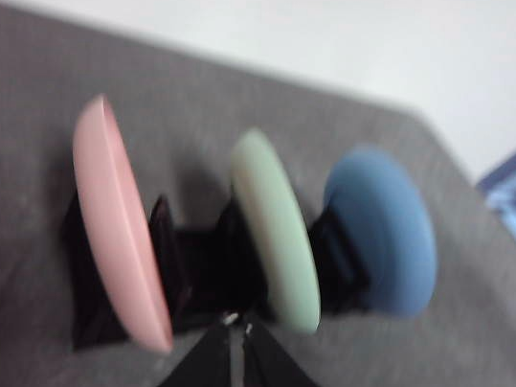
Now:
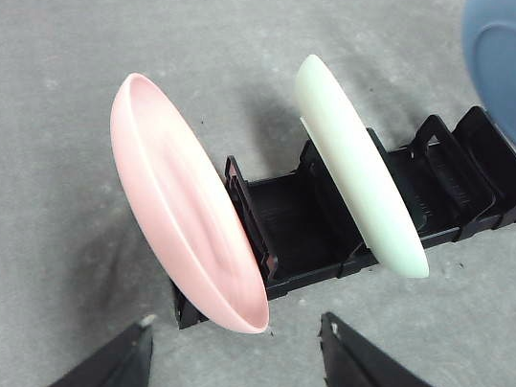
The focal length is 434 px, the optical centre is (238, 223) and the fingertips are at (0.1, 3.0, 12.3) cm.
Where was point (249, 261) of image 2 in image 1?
[159, 293]
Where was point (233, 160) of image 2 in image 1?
[164, 200]
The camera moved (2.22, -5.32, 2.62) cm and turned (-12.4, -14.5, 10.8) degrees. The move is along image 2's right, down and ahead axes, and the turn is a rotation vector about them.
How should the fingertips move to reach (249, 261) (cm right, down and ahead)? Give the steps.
In image 1: (159, 293)
Lens distortion: small
With the camera's turn undone = (159, 293) rotated by (12.4, 14.5, -10.8) degrees = (275, 201)
Parallax in y = 201 - 261 = -60 px
Pixels from centre = 201 - 223 = -22 px
Depth = (focal length * move down - pixels from centre * move ahead) / parallax = (434 * (-5.32) - (-22) * 2.62) / (-60) = (-2308.88 - (-57.64)) / (-60) = -2251.24 / (-60) = 37.5 cm
Right of the camera = (x - centre x) * depth / focal length = (249 - 238) * 37.5 / 434 = 1.0 cm
Down from the camera = (y - centre y) * depth / focal length = (261 - 223) * 37.5 / 434 = 3.3 cm
From the fingertips = (right, down, depth) - fingertips = (1.0, 3.3, 37.5) - (0.1, 3.0, 12.3) = (0.9, 0.3, 25.2) cm
Between the fingers? no
